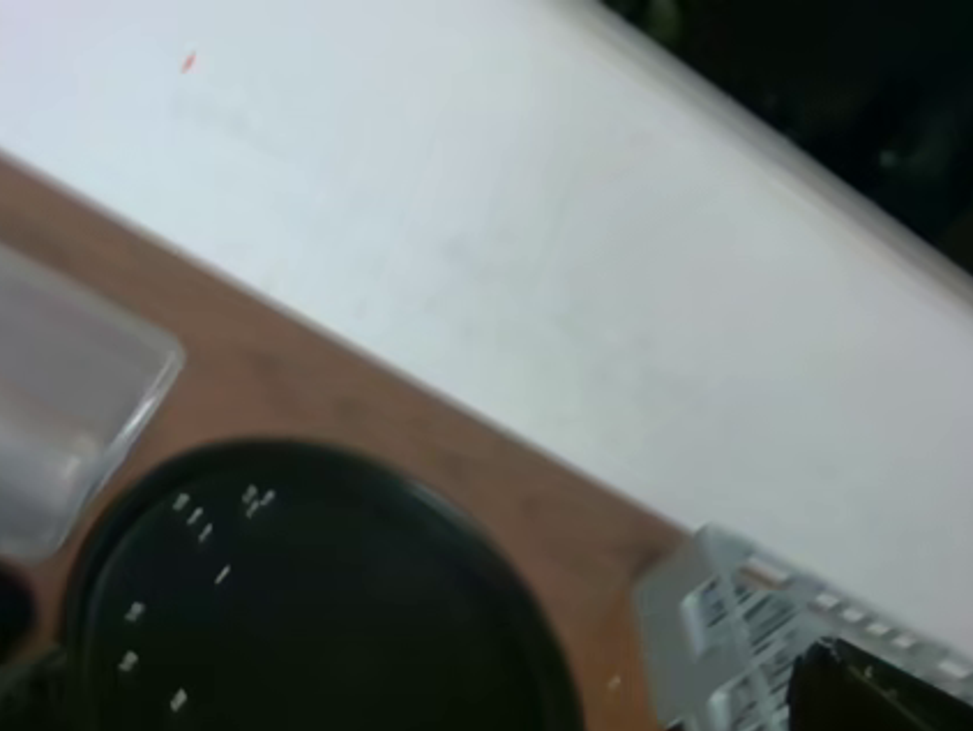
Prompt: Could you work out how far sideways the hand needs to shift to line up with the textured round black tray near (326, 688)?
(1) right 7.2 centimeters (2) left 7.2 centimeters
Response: 2

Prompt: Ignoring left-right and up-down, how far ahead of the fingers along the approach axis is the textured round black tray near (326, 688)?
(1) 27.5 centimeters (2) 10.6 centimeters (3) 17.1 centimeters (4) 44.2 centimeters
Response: 1

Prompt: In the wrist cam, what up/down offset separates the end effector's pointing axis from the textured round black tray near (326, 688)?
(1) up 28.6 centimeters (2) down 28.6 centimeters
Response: 2

